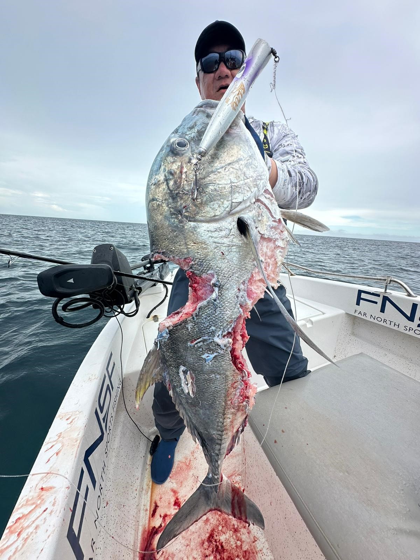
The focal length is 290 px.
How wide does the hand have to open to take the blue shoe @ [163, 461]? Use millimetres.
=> 96 mm
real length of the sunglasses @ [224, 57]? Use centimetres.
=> 16.2 cm
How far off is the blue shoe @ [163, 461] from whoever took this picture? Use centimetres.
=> 126.0 cm
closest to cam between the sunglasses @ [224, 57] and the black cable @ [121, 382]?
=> the sunglasses
